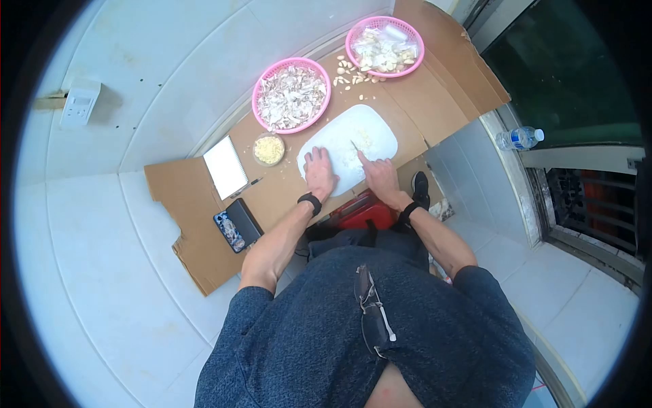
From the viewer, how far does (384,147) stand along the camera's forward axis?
61.4 cm

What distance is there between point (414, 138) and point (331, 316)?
588mm

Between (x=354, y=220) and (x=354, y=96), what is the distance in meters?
0.583

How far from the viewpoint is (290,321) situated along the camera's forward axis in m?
0.238

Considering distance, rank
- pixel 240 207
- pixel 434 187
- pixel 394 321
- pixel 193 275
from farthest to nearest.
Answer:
pixel 434 187, pixel 240 207, pixel 193 275, pixel 394 321

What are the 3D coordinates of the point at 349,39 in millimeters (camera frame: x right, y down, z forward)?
(55, -556, 510)

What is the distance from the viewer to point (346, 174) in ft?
2.135

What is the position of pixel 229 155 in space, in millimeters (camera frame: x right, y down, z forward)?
(-380, -204, 683)

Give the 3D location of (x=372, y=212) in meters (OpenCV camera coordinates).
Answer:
(0.190, 0.009, 0.994)

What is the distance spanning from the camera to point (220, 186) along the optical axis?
2.298 feet

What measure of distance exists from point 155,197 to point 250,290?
47.8 centimetres

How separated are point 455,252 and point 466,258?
28 mm

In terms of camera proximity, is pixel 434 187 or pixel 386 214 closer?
pixel 386 214

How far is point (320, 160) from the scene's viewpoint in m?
0.581

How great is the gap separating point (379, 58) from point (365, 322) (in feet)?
2.201

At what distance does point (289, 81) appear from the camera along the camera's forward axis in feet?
1.783

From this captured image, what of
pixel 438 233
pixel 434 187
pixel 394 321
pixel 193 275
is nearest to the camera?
pixel 394 321

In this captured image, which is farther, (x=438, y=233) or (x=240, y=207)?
(x=240, y=207)

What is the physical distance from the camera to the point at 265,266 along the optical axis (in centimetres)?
37.0

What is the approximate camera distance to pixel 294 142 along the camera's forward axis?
0.649 metres

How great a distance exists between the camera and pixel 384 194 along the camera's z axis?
56.1 centimetres

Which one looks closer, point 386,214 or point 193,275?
point 193,275

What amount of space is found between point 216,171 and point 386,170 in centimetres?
60.7
